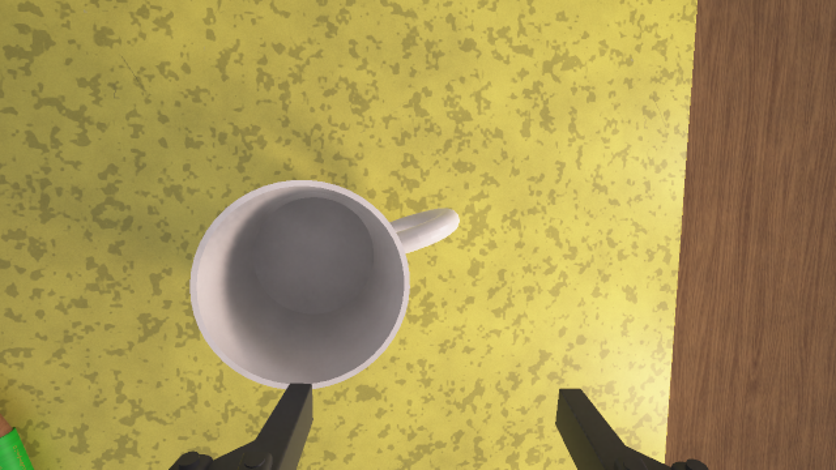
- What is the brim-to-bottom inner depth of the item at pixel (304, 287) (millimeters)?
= 87
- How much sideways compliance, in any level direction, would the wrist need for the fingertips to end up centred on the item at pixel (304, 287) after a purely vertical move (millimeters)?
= 53
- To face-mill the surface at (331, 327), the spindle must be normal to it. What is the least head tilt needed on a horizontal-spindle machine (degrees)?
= 4
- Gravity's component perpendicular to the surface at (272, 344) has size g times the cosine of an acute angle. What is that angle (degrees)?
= 87
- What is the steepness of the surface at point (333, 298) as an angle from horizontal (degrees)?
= 0
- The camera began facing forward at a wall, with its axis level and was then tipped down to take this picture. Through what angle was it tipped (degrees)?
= 78
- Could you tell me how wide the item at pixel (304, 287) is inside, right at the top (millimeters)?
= 76
